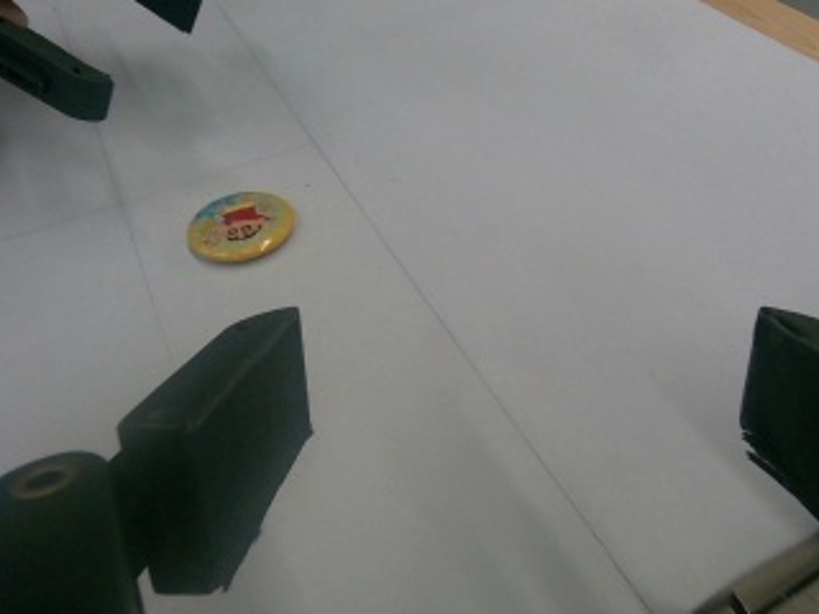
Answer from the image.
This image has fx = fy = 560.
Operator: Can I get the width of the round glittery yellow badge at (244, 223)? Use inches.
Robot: 1.7
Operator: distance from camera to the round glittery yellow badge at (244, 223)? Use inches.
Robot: 9.1
